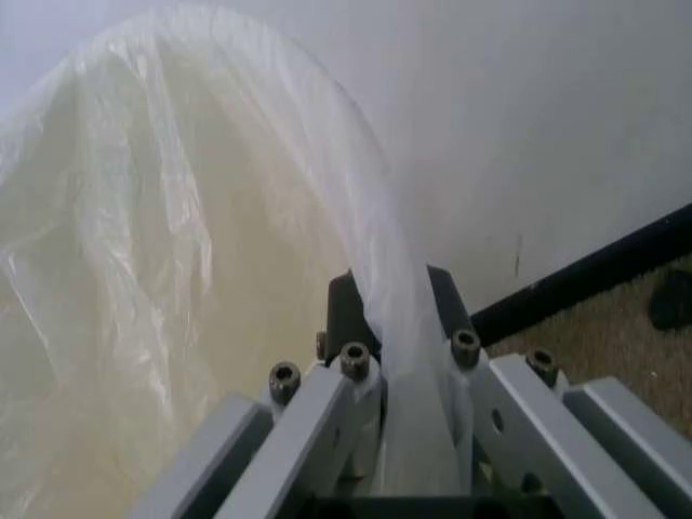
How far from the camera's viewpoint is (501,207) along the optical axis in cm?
39.1

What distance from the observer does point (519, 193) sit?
38.0cm

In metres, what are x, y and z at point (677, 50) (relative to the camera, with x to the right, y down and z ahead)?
(0.286, -0.135, 0.293)

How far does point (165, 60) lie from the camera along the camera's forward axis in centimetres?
14.3

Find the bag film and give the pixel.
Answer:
(357, 184)

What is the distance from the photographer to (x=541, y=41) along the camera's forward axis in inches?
11.82

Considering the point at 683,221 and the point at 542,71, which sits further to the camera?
the point at 683,221

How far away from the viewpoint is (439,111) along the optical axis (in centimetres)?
34.2

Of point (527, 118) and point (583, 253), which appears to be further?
point (583, 253)

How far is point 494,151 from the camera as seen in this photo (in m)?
0.358

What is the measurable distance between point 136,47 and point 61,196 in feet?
0.237

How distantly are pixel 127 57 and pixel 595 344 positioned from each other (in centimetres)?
49.4

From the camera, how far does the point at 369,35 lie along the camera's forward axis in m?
0.313

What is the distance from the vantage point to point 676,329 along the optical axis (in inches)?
14.33

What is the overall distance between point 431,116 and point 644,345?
0.302 metres

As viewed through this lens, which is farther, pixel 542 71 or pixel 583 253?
pixel 583 253

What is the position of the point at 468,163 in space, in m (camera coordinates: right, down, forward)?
(0.136, -0.078, 0.369)

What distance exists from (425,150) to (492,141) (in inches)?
2.62
